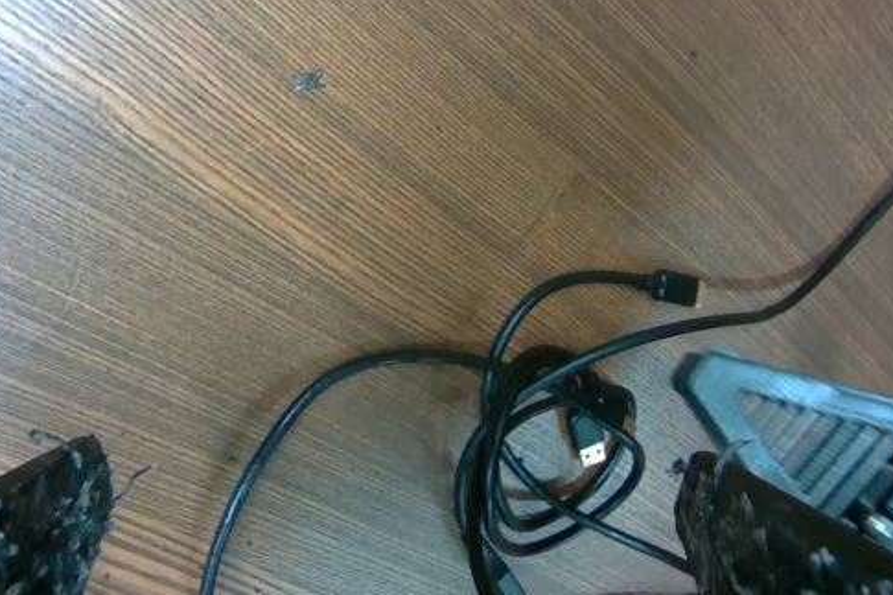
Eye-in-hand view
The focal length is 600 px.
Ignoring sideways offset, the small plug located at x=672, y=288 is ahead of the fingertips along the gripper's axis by 0.180m.
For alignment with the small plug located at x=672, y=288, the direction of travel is right.
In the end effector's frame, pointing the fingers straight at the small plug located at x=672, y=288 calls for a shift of 0.129m right and 0.063m down.
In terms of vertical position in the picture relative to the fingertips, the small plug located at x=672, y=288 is further up.
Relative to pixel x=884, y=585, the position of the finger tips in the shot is higher.
